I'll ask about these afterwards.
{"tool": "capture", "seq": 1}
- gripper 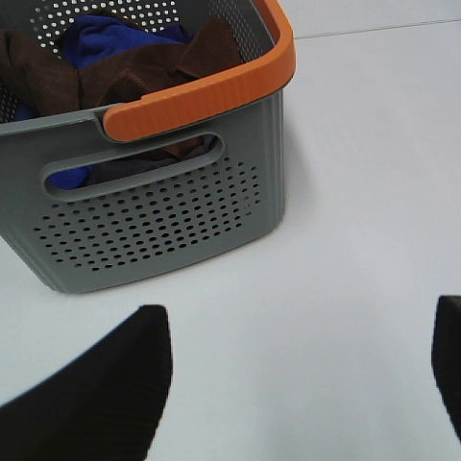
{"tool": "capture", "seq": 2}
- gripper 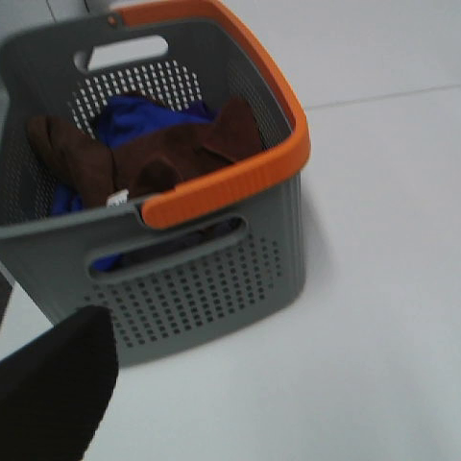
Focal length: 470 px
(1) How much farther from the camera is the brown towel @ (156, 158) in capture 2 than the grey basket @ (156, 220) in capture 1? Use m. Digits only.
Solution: 0.096
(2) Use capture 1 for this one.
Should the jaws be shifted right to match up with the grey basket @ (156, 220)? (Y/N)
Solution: N
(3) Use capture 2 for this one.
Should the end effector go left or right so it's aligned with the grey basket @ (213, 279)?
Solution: left
